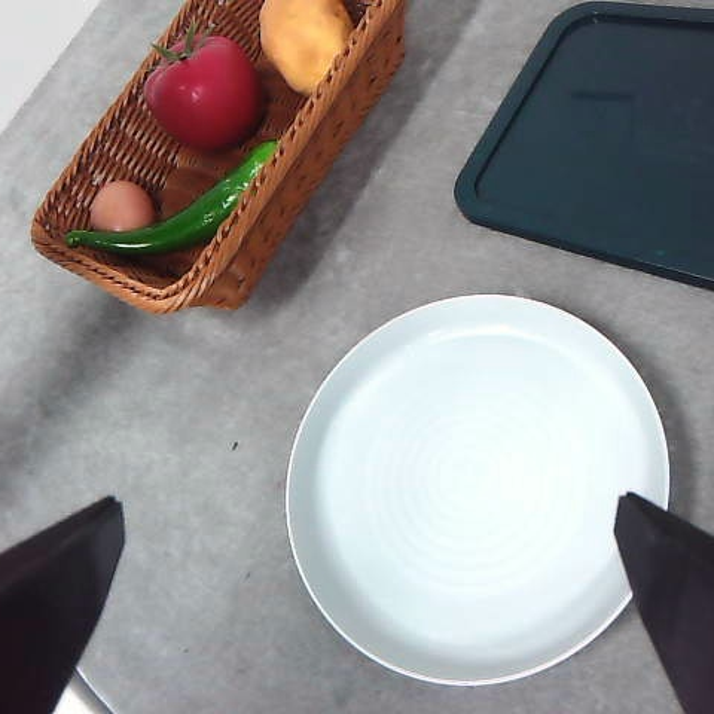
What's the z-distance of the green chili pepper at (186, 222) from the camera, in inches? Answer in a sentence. The z-distance from the camera to the green chili pepper at (186, 222) is 17.8 inches.
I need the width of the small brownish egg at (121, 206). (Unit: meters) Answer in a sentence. The breadth of the small brownish egg at (121, 206) is about 0.043 meters.
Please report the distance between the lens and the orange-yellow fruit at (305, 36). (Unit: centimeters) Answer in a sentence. Measured from the camera, the orange-yellow fruit at (305, 36) is 43.5 centimeters away.
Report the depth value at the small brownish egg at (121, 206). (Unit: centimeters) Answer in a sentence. The small brownish egg at (121, 206) is at a depth of 47.7 centimeters.
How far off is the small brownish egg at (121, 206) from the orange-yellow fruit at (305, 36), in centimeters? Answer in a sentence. Between the orange-yellow fruit at (305, 36) and the small brownish egg at (121, 206), the distance is 17.3 centimeters.
